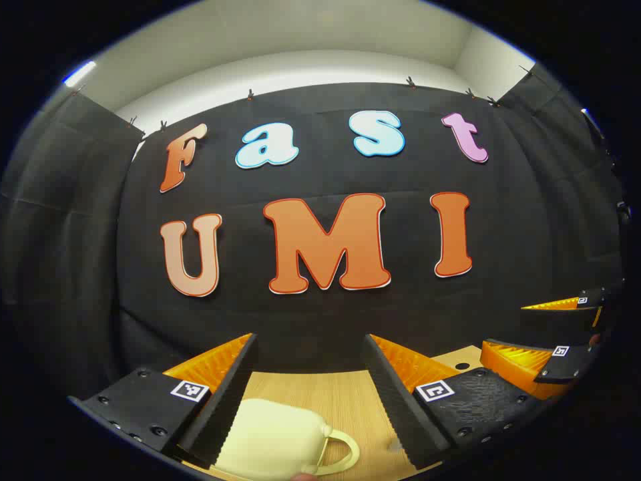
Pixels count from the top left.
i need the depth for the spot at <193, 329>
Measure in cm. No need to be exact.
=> 63 cm
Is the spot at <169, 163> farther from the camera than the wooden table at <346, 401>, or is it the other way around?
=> The spot at <169, 163>
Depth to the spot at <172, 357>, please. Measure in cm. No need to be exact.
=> 62 cm
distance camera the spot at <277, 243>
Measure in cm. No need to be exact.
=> 62 cm
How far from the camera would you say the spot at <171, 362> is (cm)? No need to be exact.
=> 61 cm
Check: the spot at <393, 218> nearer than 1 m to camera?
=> Yes
